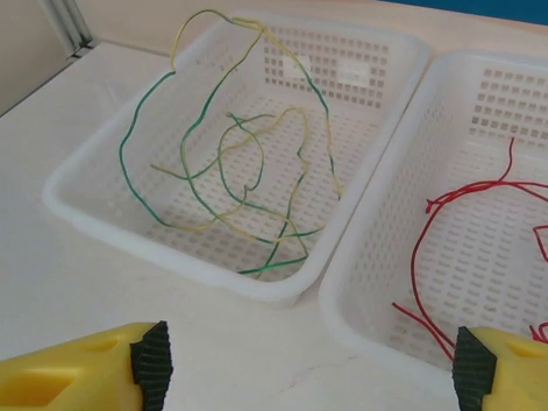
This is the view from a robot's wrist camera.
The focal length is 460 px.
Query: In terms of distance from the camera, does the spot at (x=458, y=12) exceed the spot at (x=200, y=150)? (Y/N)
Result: N
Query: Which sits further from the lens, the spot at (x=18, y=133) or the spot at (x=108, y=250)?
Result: My answer is the spot at (x=18, y=133).
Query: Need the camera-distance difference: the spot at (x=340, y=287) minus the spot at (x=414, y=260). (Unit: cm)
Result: Estimated -11.2cm.
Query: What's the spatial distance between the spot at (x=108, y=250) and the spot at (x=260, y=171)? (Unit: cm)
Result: 18.0cm or so.
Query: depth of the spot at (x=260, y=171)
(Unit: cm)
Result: Looks like 52.3cm.
